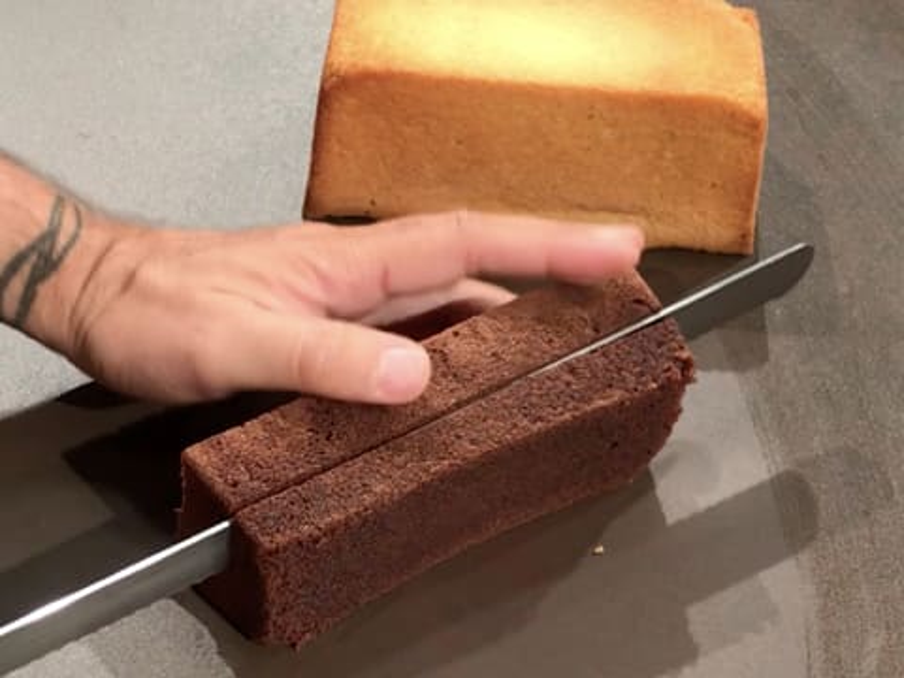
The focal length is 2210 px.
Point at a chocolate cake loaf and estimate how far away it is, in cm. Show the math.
Position in the image: (460, 469)
Opposite edges: (223, 613), (678, 338)
Apparent span = sqrt((678 - 223)^2 + (613 - 338)^2) = 532 px
Physical span ≈ 14.5 cm
Distance from the camera = focal length * physical span / apparent span = 2210 * 14.5 / 532 = 60.2 cm
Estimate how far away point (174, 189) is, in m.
0.72
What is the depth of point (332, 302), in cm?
62.0
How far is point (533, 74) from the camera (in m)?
0.69
